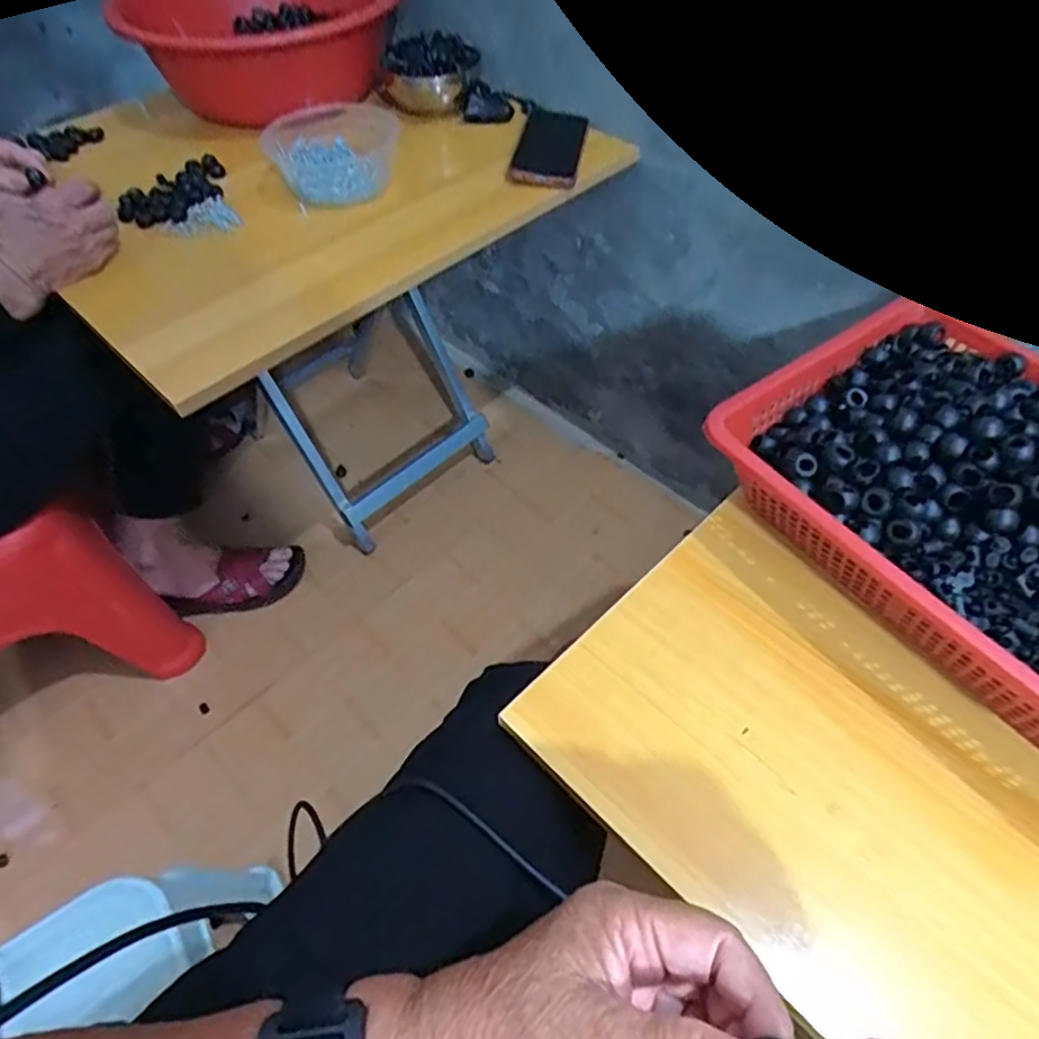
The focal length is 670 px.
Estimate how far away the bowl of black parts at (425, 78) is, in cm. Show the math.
Edge pixels: (383, 61), (481, 61)
True size: about 13.0 cm
Size in pixels = 481 - 383 = 98 px
Distance from the camera = focal length * true size / size in pixels = 670 * 13.0 / 98 = 88.9 cm
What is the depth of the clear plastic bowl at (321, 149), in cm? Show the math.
Edge pixels: (259, 144), (396, 144)
True size: about 15.9 cm
Size in pixels = 396 - 259 = 137 px
Distance from the camera = focal length * true size / size in pixels = 670 * 15.9 / 137 = 77.8 cm
